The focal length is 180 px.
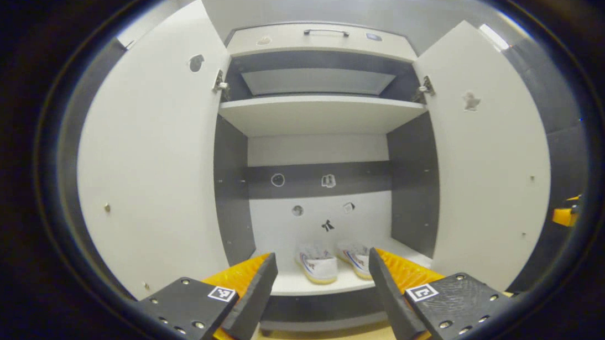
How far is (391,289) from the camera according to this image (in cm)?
6.8

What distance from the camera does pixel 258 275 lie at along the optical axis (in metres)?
0.098

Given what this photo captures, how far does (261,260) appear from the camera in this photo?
0.124 meters

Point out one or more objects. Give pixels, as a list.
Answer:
- shoe cabinet (322, 115)

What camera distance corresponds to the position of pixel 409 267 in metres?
0.088

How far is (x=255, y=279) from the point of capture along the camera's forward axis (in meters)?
0.092
